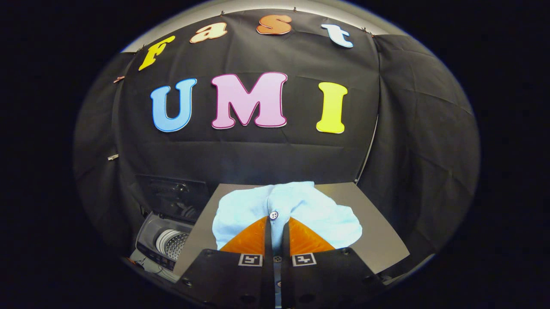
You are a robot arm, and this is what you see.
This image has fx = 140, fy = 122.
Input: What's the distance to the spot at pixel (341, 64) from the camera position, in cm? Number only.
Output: 51.4
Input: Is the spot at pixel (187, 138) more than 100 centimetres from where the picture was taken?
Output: no
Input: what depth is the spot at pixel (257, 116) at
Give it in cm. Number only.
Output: 61.5
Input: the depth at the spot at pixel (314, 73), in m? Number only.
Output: 0.538
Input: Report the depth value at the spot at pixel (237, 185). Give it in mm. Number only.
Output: 361
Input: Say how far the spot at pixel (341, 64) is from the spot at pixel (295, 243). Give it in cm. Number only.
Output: 84.3
